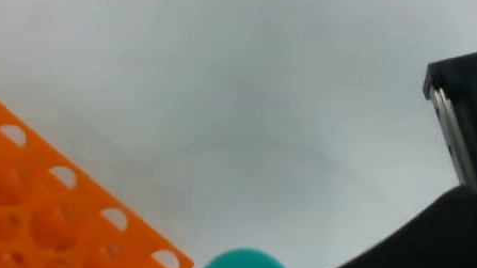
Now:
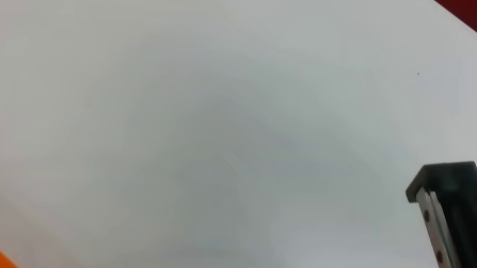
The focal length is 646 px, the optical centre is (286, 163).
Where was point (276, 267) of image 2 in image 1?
[316, 152]
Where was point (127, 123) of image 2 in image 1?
[160, 13]
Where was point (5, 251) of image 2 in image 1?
[51, 142]
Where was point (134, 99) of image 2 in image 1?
out of view
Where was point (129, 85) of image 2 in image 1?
out of view
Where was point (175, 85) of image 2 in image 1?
out of view
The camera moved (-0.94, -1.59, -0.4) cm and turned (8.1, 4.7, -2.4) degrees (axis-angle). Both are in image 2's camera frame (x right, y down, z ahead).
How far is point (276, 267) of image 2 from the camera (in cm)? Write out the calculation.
In image 1: (316, 152)
Lens distortion: small
Without the rotation = (316, 152) rotated by (-8.1, -4.7, 2.4) degrees = (261, 244)
Disparity in y = 244 − 267 = -23 px
Pixels from centre = 244 − 163 = 81 px
Depth = (focal length × move down − pixels from centre × move ahead) ÷ disparity = (646 × (-1.59) − 81 × (-0.4)) ÷ (-23) = (-1027.14 − (-32.4)) ÷ (-23) = -994.74 ÷ (-23) = 43.2 cm
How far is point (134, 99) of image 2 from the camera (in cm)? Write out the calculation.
In image 1: out of view, so can't triangulate
Depth ≈ 46.9 cm
